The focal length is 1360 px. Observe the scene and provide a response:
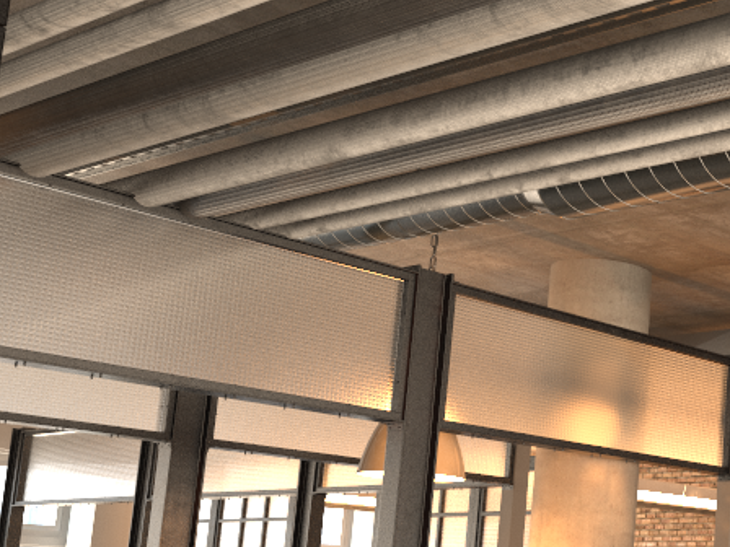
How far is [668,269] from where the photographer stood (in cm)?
678

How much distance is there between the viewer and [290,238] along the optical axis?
5513 mm

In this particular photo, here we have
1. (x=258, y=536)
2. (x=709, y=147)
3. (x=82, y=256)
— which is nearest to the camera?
(x=709, y=147)

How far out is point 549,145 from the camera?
13.8 feet

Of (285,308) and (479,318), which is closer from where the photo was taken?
(285,308)

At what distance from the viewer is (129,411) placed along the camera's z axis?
697 centimetres

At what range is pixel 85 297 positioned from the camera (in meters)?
5.12

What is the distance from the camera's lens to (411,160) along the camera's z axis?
171 inches

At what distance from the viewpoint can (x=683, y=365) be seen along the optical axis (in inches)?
265

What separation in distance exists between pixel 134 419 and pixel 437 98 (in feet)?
11.1

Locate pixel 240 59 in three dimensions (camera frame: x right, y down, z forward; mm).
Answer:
(-272, -519, 3795)

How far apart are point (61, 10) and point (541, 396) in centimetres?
300

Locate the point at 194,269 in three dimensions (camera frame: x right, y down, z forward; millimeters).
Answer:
(-537, -5, 5340)

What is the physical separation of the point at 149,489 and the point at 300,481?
71.2 inches

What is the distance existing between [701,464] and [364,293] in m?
2.00

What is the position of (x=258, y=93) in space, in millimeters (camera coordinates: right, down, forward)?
(-248, -465, 4021)

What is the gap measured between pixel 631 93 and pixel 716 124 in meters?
0.26

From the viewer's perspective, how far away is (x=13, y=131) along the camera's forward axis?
4.69m

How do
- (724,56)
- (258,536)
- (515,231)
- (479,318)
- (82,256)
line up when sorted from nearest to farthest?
(724,56)
(82,256)
(479,318)
(515,231)
(258,536)

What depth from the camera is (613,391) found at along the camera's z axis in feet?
21.1

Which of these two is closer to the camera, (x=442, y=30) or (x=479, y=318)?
(x=442, y=30)

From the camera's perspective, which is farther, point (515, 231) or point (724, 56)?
point (515, 231)

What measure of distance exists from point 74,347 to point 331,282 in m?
0.96
